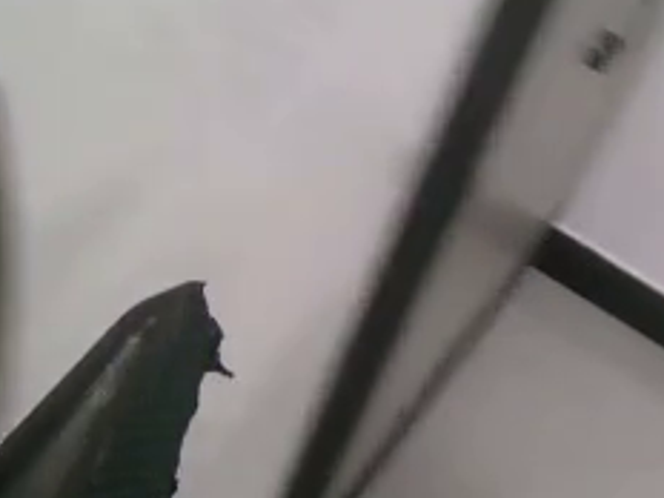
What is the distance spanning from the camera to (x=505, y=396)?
1.087 metres

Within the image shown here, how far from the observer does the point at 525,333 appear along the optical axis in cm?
116.7

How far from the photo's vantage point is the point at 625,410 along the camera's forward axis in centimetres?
111.9

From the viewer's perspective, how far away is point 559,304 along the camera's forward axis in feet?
3.996

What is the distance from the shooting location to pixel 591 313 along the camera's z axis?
1.221m

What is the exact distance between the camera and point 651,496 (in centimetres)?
103.7
